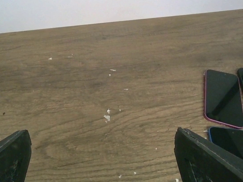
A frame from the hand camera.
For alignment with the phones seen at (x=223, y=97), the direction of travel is right.
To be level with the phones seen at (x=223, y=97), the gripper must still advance 25.5 cm.
